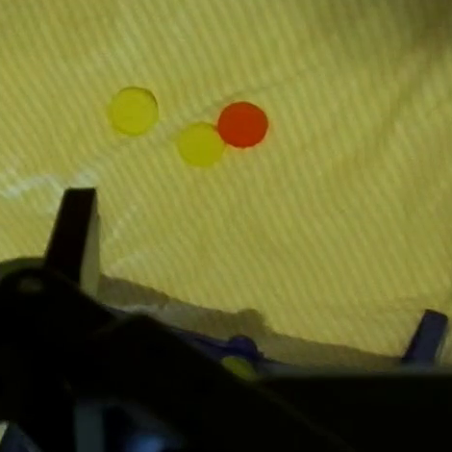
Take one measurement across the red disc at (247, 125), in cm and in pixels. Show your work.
Actual size ≈ 3.3 cm
Edge pixels: (216, 125), (267, 125)
Size in the image = 267 - 216 = 51 px
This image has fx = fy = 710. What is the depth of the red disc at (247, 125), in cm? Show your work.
Depth = focal length · actual size / size in the image = 710 · 3.3 / 51 = 45.9 cm
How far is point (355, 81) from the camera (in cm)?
43.2
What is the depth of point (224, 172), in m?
0.481
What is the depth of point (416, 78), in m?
0.419
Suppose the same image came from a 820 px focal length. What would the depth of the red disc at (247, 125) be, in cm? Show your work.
Depth = focal length · actual size / size in the image = 820 · 3.3 / 51 = 53.1 cm
